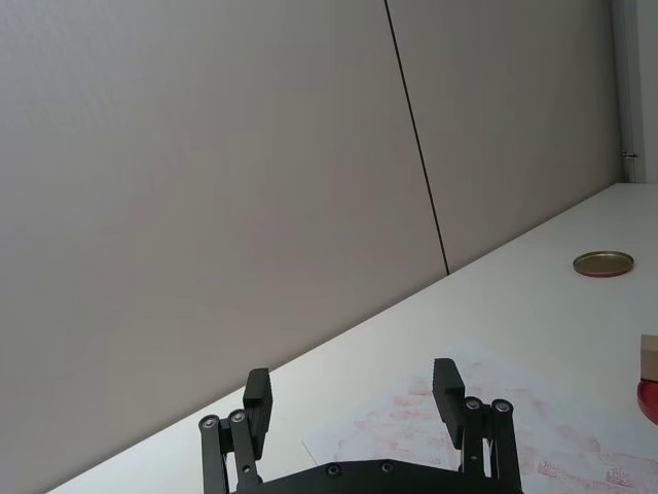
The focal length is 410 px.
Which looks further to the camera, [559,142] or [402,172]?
[559,142]

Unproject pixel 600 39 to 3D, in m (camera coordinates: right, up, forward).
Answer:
(0.508, 0.389, 0.746)

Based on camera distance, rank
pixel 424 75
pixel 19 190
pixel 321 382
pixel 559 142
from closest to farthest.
pixel 19 190
pixel 321 382
pixel 424 75
pixel 559 142

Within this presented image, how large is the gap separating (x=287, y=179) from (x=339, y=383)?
0.259 meters

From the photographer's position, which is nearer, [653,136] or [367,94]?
[367,94]

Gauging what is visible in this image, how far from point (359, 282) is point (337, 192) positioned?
136 mm

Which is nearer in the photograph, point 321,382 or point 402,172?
point 321,382

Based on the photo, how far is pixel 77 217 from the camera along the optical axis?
42.5cm

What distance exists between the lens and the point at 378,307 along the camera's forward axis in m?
0.618

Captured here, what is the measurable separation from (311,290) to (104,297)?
253mm

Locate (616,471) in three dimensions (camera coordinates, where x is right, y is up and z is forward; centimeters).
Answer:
(21.0, -16.3, 29.2)

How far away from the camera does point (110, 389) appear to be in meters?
0.467

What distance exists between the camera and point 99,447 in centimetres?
46.9

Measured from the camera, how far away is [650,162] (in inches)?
30.50

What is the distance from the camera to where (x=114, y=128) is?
0.426 meters

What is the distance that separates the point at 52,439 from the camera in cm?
44.9

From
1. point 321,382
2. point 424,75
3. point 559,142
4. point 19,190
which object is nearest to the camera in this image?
point 19,190

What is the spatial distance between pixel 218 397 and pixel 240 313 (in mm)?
116

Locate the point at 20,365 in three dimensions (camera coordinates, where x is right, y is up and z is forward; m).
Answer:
(-0.327, -0.124, 0.425)

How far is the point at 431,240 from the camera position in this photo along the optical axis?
0.643 meters

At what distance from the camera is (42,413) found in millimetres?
441

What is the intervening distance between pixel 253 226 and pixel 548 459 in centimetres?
38.3

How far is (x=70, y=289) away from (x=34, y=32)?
0.841 ft
